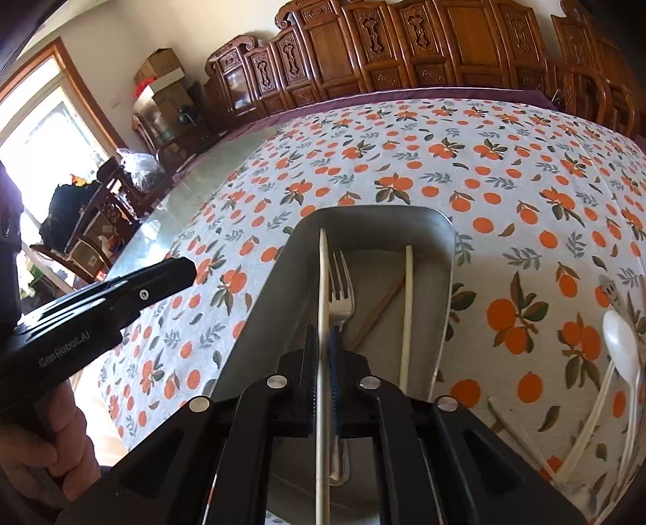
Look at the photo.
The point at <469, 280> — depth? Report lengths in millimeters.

172

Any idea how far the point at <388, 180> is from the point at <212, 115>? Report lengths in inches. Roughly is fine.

75

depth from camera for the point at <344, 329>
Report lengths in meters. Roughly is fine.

0.19

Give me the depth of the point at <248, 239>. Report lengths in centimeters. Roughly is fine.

31

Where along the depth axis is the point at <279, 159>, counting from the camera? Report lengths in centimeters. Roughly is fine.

45

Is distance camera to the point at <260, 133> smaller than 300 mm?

no

